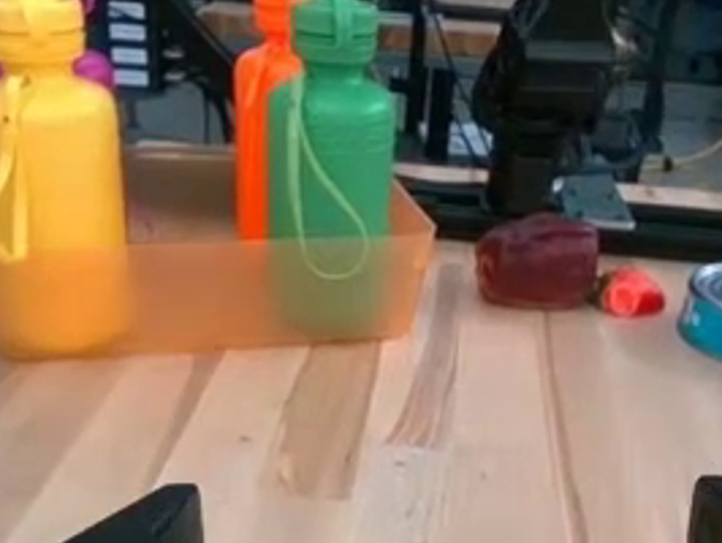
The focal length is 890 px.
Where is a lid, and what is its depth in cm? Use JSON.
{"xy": [337, 20], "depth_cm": 45.9}
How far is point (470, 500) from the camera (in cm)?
39.9
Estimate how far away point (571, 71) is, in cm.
59.0
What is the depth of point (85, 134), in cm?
44.8
